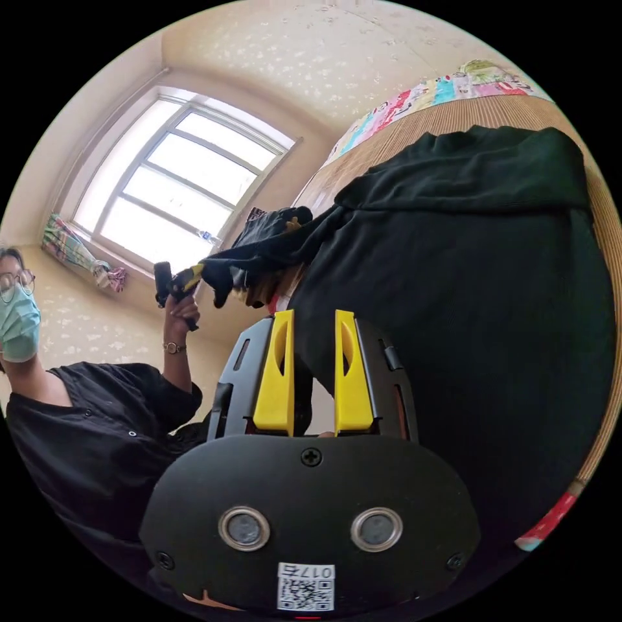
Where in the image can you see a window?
(175, 188)

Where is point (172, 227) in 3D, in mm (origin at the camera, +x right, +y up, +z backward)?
(-1445, 952, -1484)

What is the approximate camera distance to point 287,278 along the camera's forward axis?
1.831ft

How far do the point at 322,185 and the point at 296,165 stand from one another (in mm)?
1162

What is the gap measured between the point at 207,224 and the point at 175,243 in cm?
40.0

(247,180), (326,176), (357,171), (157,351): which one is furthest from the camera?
(247,180)

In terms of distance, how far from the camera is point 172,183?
132.2cm

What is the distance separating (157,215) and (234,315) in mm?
1431

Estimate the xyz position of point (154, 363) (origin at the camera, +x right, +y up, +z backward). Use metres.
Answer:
(-1.175, -0.353, -1.072)

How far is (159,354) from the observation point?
1188mm

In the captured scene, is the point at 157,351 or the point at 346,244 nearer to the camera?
the point at 346,244

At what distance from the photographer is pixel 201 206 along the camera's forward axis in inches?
60.49

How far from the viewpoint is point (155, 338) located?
1.288m

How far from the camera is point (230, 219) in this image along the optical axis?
1611mm

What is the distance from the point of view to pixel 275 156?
5.313ft

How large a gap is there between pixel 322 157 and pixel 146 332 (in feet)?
8.203

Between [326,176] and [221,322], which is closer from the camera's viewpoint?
[326,176]

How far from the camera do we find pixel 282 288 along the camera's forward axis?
56.5cm
